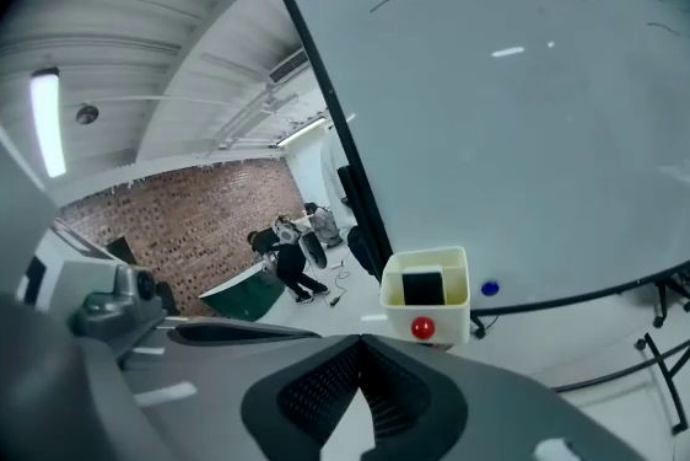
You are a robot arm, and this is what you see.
- What's the minimum gripper opening that fits around the eraser @ (424, 287) (inches)?
- 2.1 inches
- Give me the depth of the eraser @ (424, 287). I need it in inches.
- 9.0 inches
- How far away from the viewer does the pale whiteboard box @ (452, 321) sit (inches)?
- 8.2 inches
